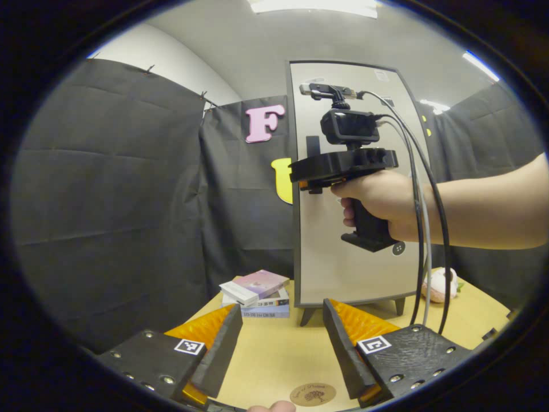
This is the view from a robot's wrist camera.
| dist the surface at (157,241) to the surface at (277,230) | 0.689 metres |
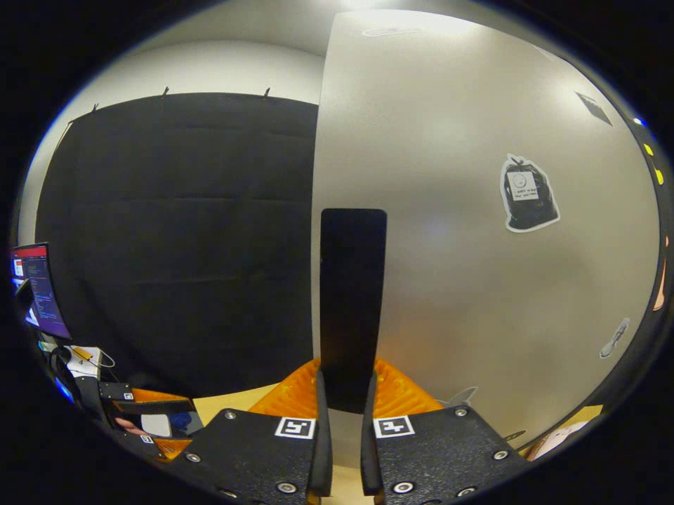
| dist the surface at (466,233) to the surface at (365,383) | 0.117 metres |
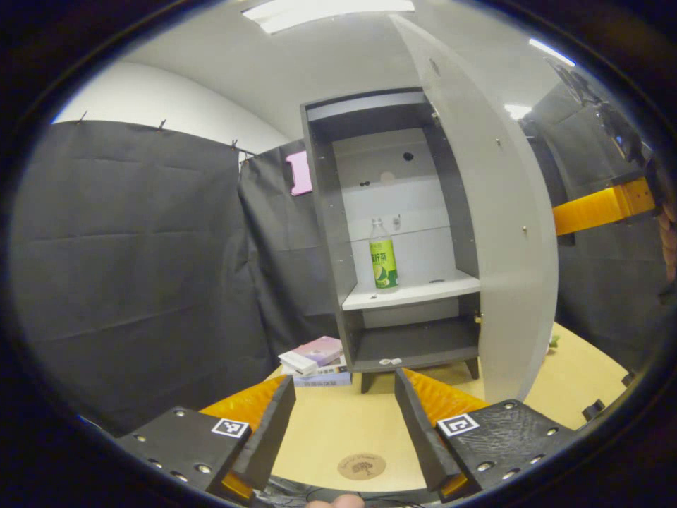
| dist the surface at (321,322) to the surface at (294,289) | 0.251 metres |
